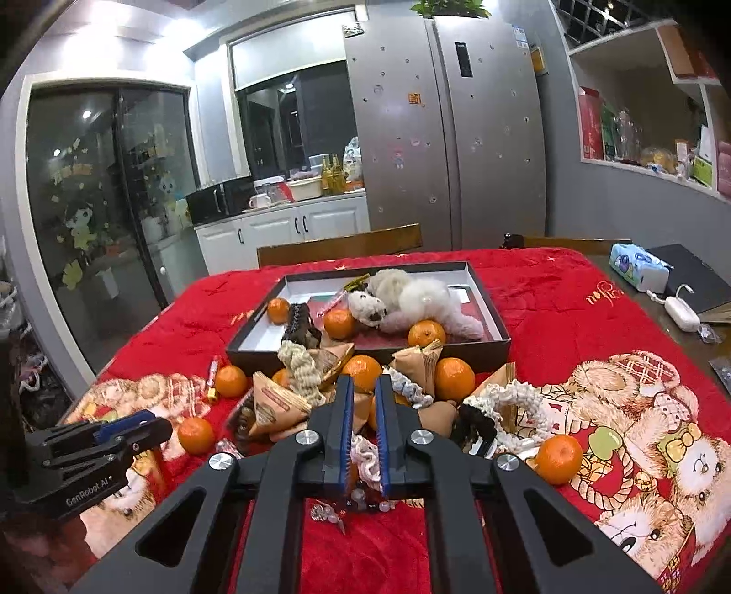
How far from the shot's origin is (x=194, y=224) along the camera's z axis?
1.77 metres

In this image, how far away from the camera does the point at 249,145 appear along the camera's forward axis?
74.33 inches

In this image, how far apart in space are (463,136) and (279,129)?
1.52 metres

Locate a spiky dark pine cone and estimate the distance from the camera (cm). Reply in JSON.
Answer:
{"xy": [299, 326], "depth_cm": 32.1}

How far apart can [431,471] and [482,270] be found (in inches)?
18.68

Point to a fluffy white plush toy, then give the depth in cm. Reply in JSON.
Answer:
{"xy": [411, 297], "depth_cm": 30.1}

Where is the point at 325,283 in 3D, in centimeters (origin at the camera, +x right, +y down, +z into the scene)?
(-6.5, -4.5, 46.9)

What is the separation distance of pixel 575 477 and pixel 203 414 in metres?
0.36

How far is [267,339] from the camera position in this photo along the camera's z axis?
0.38 meters

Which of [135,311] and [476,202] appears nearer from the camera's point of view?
[476,202]

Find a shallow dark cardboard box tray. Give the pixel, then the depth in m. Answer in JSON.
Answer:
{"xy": [484, 293], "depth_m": 0.344}

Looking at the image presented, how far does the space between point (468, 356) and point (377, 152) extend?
1138 mm

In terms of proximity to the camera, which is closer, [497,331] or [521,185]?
[497,331]

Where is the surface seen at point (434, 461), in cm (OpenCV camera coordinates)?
(1.9, 4.1, 6.7)

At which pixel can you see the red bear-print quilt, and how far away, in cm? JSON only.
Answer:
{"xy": [548, 293], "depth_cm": 37.8}

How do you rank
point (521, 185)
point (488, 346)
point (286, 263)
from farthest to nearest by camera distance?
1. point (521, 185)
2. point (286, 263)
3. point (488, 346)

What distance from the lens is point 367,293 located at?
0.36 m

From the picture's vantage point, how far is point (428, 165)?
1116mm

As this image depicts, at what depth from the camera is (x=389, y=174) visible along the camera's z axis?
1.16 m

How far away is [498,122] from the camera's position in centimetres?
95.2

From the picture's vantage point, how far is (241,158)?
1.87 metres
